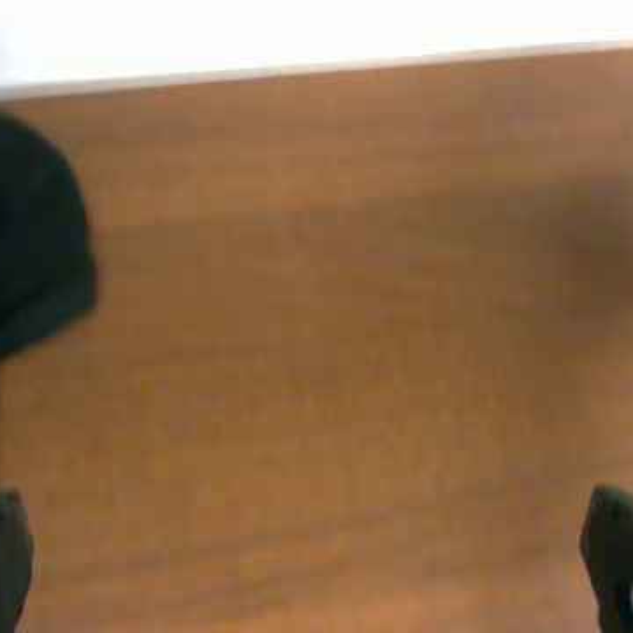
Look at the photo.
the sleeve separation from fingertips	37.2 cm
